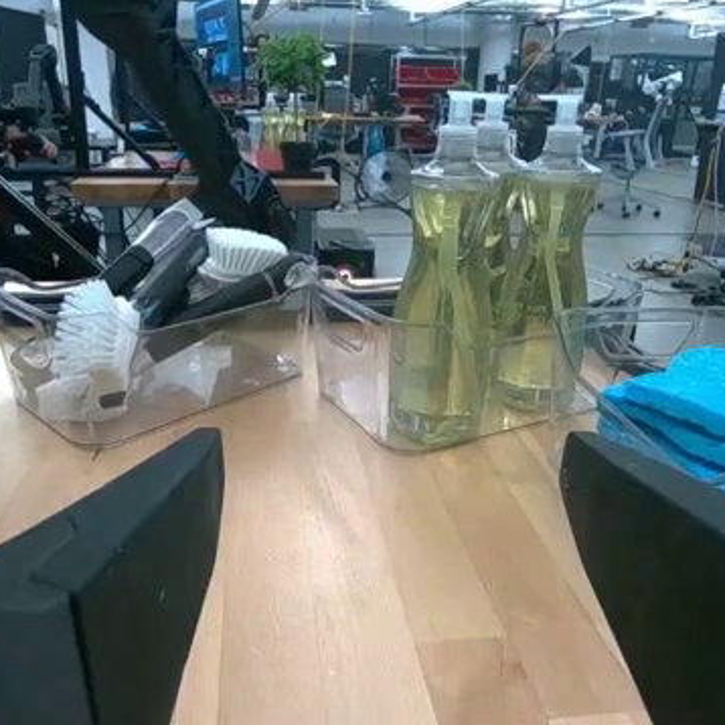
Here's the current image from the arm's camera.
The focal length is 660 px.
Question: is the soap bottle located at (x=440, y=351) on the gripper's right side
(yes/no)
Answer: Yes

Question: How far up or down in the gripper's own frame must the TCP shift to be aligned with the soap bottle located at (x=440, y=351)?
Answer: 10.7cm down

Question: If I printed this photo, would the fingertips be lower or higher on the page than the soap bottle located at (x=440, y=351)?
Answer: Lower

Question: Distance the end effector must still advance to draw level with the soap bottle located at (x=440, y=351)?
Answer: About 36.3cm

